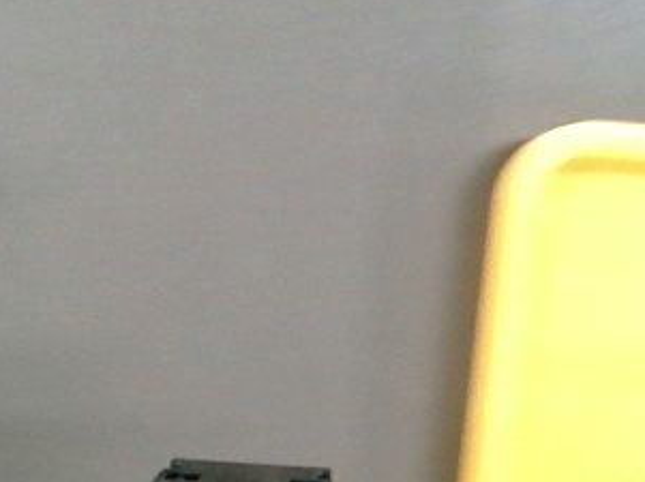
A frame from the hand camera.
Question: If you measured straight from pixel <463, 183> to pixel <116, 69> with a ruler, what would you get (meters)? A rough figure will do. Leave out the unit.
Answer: 0.17

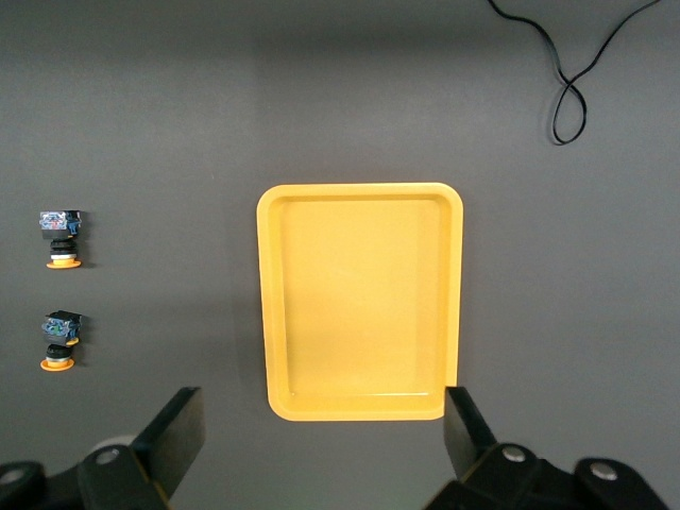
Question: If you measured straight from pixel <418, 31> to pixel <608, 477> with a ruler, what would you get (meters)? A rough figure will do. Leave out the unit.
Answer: 0.54

